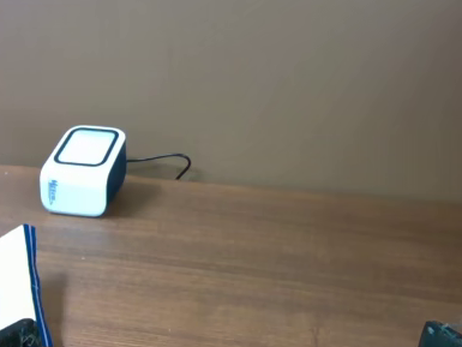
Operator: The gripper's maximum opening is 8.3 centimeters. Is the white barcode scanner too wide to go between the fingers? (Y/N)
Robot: Y
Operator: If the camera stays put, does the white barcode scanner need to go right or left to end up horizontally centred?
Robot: right
